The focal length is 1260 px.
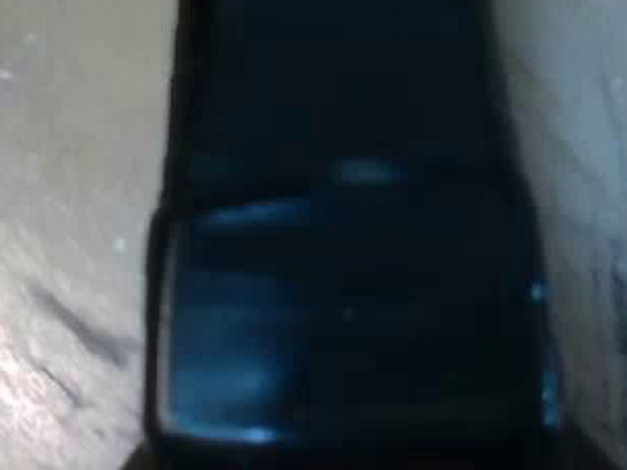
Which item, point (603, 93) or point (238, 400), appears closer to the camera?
point (238, 400)

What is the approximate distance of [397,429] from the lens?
0.081 m

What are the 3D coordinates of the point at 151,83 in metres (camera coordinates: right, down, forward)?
(-0.018, -0.017, 0.139)

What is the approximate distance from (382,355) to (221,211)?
14mm

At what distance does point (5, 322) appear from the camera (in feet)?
0.452

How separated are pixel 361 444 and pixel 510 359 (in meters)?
0.011

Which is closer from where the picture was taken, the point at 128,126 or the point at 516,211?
the point at 516,211

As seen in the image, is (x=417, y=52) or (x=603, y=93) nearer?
(x=417, y=52)

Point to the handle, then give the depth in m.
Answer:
(339, 58), 0.086 m

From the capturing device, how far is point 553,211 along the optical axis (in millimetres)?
131

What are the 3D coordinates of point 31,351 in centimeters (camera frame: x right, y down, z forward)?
(-3.0, 1.2, 13.7)

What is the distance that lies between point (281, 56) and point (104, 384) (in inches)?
2.38

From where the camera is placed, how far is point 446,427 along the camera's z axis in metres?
0.081

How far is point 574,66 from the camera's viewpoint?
133 millimetres

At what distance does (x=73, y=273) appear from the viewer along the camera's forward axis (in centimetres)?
13.7

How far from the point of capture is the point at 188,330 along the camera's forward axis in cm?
8.1

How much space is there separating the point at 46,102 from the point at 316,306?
0.227 ft

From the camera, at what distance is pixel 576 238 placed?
13.0cm
